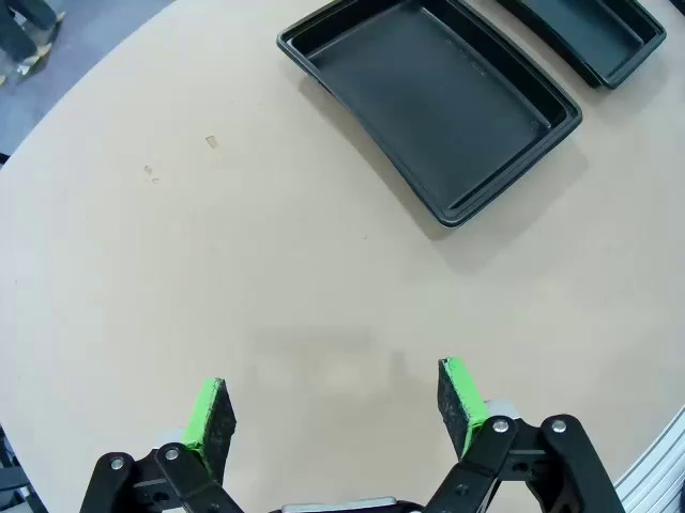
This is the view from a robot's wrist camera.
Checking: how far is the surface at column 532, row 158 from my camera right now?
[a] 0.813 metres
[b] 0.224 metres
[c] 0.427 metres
b
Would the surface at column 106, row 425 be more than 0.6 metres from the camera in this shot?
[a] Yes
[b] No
b
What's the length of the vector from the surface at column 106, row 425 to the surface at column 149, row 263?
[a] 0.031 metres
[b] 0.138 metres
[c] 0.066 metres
b
